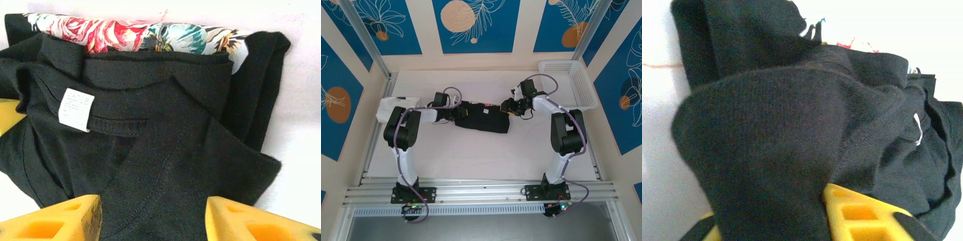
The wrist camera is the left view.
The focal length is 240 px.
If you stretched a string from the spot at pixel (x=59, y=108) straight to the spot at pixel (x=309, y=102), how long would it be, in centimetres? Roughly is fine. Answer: 16
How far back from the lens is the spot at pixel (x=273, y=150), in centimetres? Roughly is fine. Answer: 13
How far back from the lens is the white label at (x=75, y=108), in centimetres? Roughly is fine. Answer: 17
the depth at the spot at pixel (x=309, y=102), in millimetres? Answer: 120
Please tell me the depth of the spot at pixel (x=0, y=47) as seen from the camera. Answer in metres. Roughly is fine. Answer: 0.30
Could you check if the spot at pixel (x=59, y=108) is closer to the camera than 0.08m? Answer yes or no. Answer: No.
